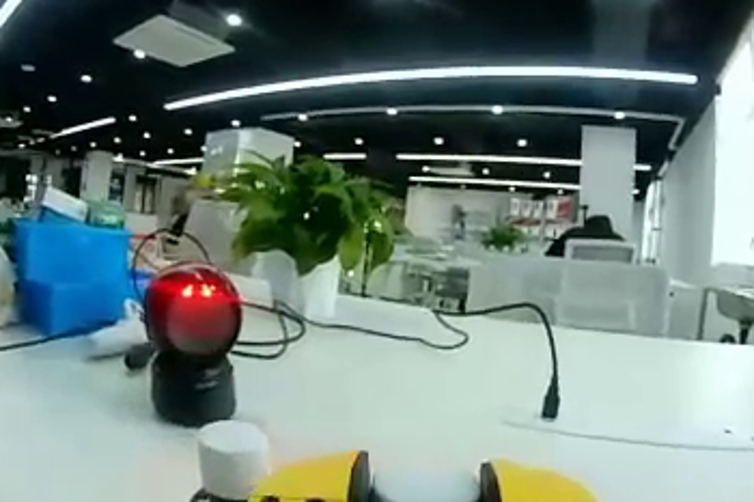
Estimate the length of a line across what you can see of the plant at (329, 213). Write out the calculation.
Real size ≈ 27.7 cm
Opposite edges: (242, 219), (390, 209)
Size in pixels = √((390 - 242)² + (219 - 209)²) = 148 px
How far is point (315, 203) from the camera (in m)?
0.78
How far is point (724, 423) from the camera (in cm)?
41.2
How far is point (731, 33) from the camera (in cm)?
293.5
